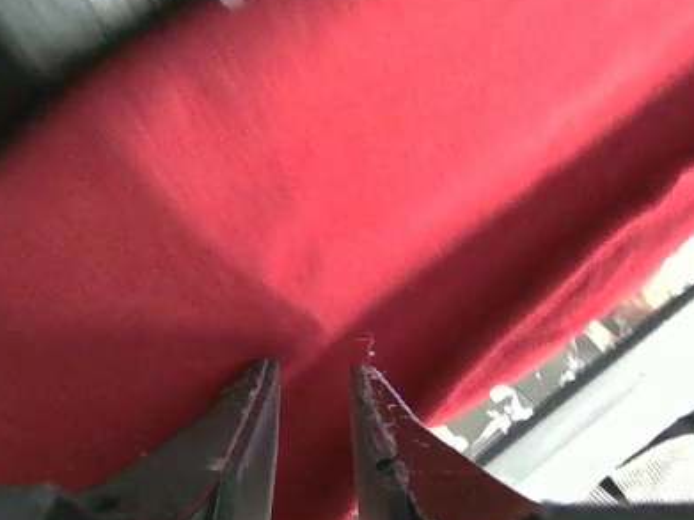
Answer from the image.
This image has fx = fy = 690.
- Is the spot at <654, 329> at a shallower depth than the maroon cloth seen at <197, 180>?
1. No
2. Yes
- 1
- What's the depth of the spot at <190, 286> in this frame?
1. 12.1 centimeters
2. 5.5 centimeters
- 1
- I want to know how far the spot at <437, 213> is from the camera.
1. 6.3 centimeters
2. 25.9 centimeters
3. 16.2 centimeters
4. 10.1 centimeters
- 3
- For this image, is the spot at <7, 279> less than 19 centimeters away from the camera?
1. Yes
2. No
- 1
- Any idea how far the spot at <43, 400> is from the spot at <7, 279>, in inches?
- 1.1 inches
